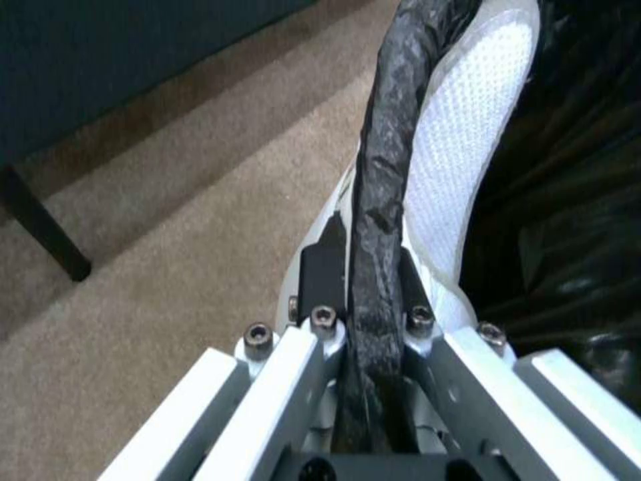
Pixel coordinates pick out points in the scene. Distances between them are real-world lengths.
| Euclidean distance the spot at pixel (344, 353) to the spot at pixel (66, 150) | 58.8 cm |
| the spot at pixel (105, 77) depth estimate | 29.3 cm |
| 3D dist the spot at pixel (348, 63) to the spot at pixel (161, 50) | 45.0 cm |
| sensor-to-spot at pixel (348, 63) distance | 68.6 cm |
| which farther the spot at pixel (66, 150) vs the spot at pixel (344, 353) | the spot at pixel (66, 150) |
